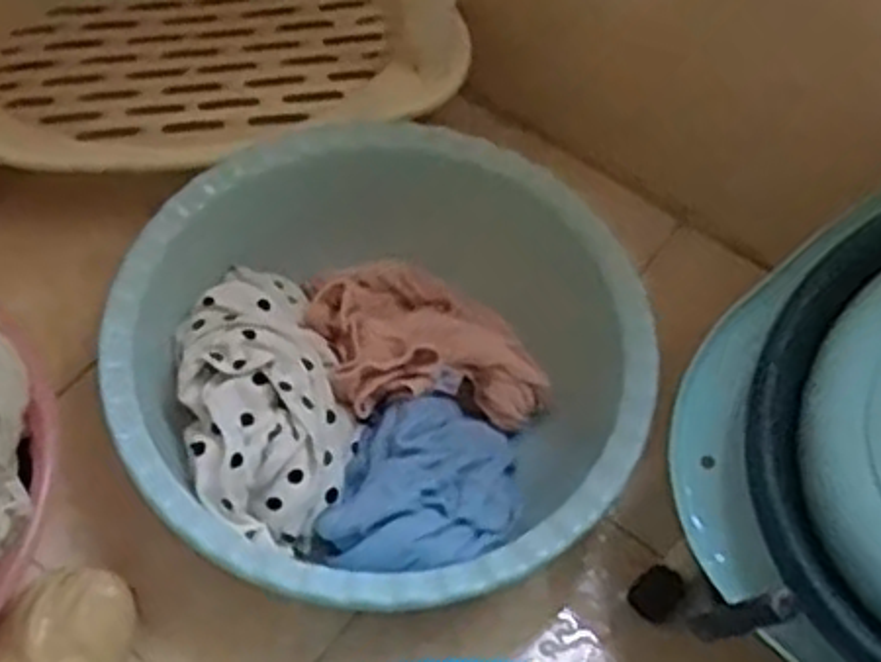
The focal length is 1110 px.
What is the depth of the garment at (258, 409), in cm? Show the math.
Endpoints: (234, 267), (300, 554)
Real size ≈ 21.2 cm
Size in pixels = √((300 - 234)² + (554 - 267)²) = 294 px
Distance = focal length × real size / size in pixels = 1110 × 21.2 / 294 = 80.0 cm
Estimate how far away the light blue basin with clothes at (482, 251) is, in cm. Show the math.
Endpoints: (98, 365), (660, 365)
Real size ≈ 41.0 cm
Size in pixels = 660 - 98 = 562 px
Distance = focal length × real size / size in pixels = 1110 × 41.0 / 562 = 81.0 cm
